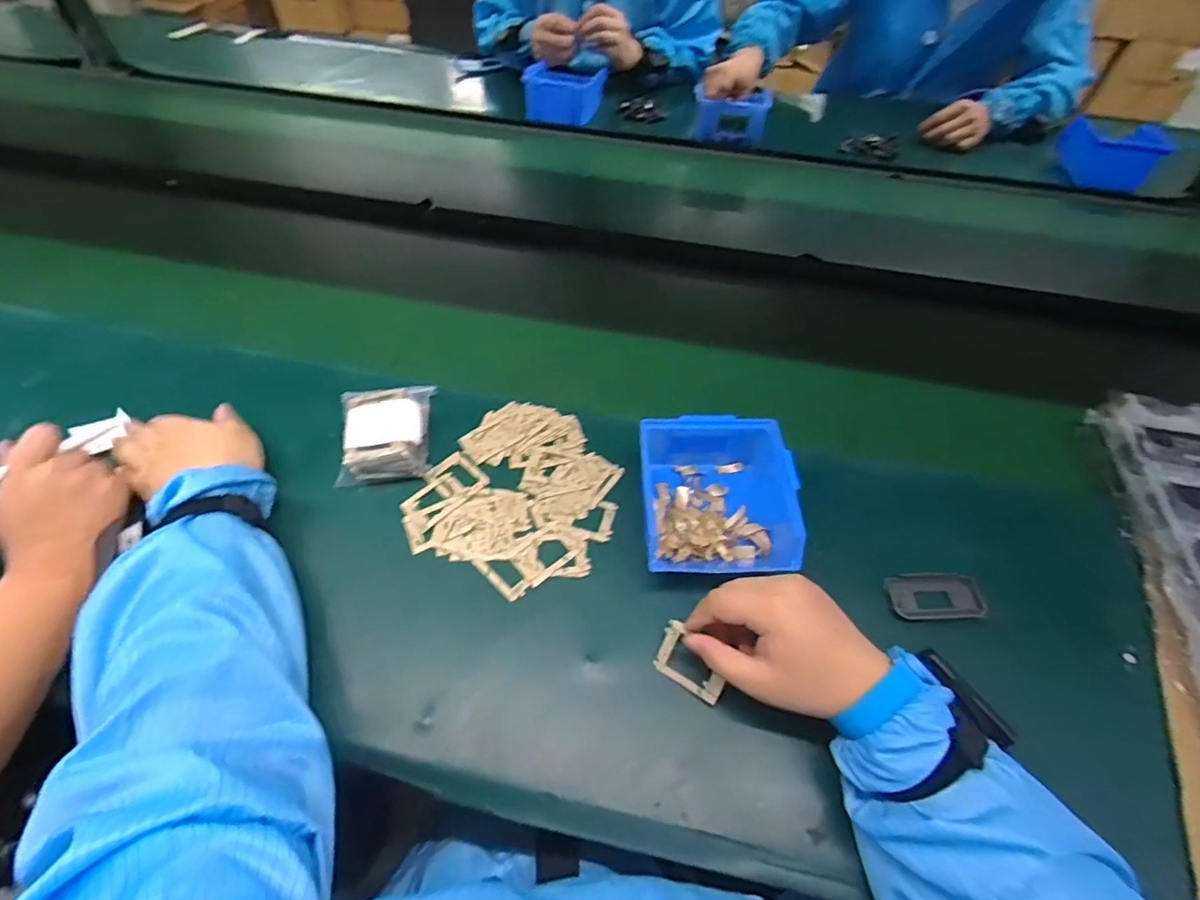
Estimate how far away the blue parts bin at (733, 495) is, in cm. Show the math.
Edge pixels: (641, 486), (800, 486)
Real span ≈ 13.9 cm
Span in pixels = 800 − 641 = 159 px
Focal length ≈ 560 px
Distance from the camera = focal length × real span ÷ span in pixels = 560 × 13.9 ÷ 159 = 49.0 cm
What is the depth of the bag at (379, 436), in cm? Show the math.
Edge pixels: (385, 389), (385, 482)
Real span ≈ 9.0 cm
Span in pixels = 482 − 389 = 93 px
Distance from the camera = focal length × real span ÷ span in pixels = 560 × 9.0 ÷ 93 = 54.2 cm
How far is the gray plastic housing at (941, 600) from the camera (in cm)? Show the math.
Edge pixels: (888, 598), (982, 596)
Real span ≈ 7.9 cm
Span in pixels = √((982 − 888)² + (598 − 596)²) = 94 px
Distance from the camera = focal length × real span ÷ span in pixels = 560 × 7.9 ÷ 94 = 47.1 cm
